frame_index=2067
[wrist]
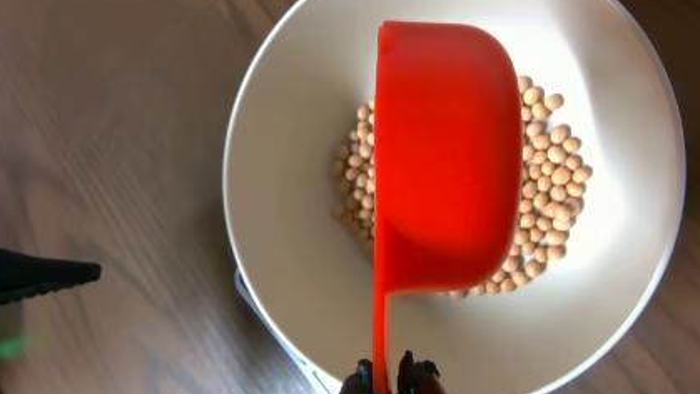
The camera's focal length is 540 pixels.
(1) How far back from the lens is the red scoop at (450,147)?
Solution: About 9.4 cm from the camera.
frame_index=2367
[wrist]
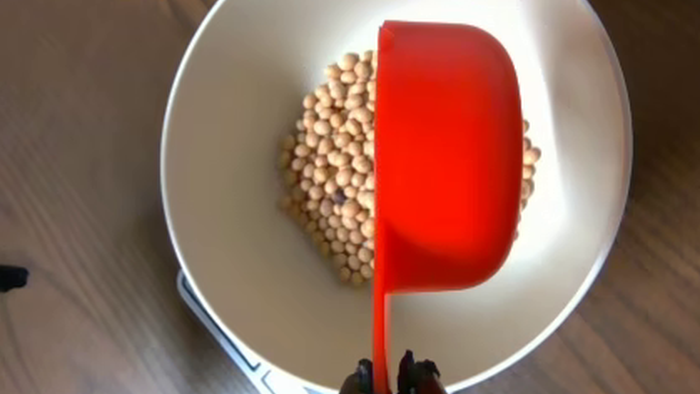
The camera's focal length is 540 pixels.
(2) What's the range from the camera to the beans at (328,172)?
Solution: About 25.0 cm from the camera.
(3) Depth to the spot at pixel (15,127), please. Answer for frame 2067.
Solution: Depth: 44.9 cm.
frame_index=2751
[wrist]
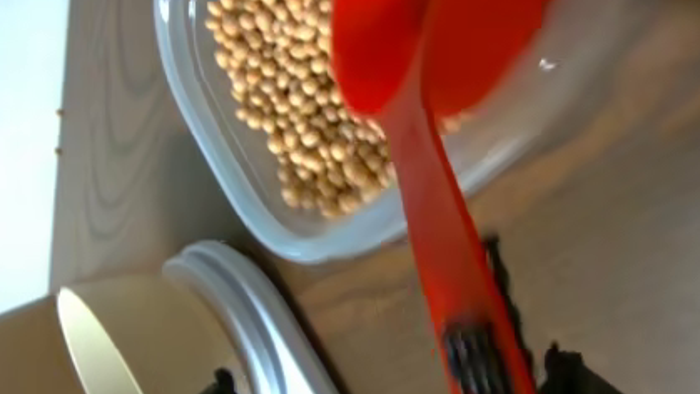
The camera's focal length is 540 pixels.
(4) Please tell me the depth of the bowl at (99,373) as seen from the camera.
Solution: 40.7 cm, roughly.
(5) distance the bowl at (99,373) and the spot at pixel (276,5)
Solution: 33.4 cm or so.
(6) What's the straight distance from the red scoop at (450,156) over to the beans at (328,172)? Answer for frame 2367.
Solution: The distance is about 15.9 cm.
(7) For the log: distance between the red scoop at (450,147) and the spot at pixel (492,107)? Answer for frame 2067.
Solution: ~1.2 cm
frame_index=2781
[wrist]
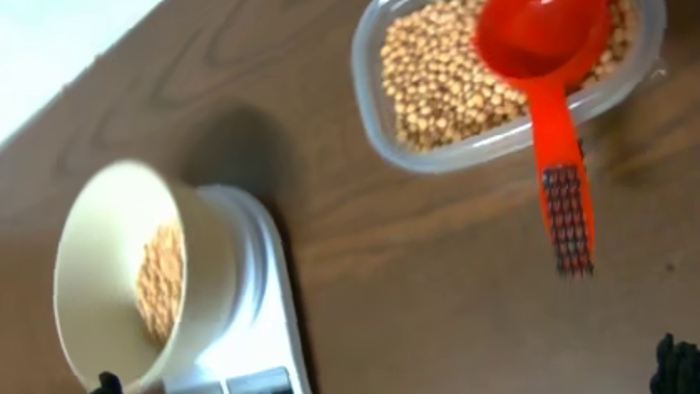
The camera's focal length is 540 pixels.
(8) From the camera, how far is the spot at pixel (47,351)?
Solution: 63.8 cm or so.
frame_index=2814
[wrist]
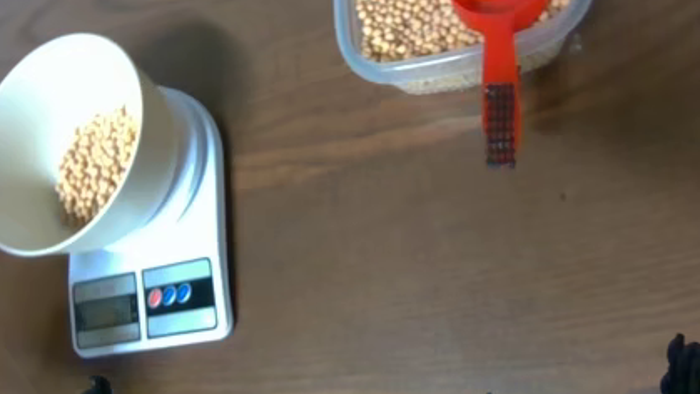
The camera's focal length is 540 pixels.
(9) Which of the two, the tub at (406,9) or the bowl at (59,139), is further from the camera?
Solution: the bowl
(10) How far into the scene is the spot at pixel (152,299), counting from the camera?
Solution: I'd estimate 43.2 cm.
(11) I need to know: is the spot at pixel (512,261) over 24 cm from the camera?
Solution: yes
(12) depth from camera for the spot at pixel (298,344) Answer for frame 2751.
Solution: The camera is 32.9 cm from the spot at pixel (298,344).
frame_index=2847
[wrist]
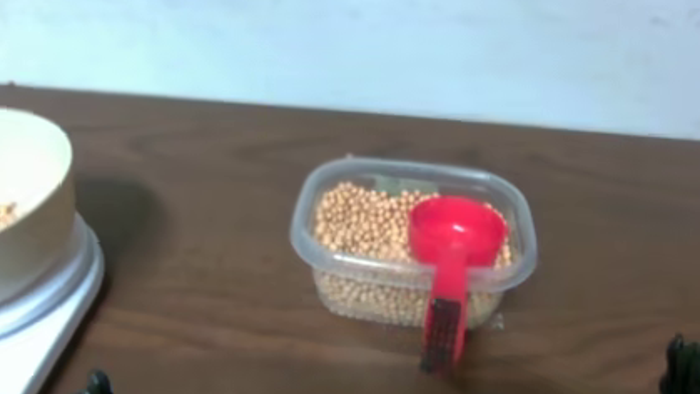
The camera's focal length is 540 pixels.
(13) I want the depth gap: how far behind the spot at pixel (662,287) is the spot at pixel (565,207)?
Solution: 7.9 cm behind.
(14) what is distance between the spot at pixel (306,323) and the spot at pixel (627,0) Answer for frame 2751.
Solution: My estimate is 25.5 cm.
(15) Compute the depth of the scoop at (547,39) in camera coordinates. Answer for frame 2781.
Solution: The scoop at (547,39) sits about 27.1 cm away.
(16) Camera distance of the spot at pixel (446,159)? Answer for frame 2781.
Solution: Maybe 28.4 cm.
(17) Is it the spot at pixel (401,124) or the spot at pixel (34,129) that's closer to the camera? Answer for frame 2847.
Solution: Pretty sure it's the spot at pixel (34,129).
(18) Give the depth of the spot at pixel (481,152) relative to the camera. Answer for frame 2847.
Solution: Roughly 56.7 cm from the viewpoint.
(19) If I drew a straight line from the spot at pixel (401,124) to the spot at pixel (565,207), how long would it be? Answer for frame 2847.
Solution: I'd say 20.1 cm.
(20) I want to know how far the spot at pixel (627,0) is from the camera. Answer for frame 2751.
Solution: The camera is 14.9 cm from the spot at pixel (627,0).
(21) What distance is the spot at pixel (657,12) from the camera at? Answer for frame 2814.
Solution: I'd estimate 35.5 cm.
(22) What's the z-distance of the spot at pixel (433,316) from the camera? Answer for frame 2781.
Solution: I'd estimate 35.2 cm.
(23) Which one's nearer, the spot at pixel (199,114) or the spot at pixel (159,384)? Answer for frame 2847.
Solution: The nearer one is the spot at pixel (159,384).
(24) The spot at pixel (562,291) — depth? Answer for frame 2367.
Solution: Roughly 16.7 cm from the viewpoint.
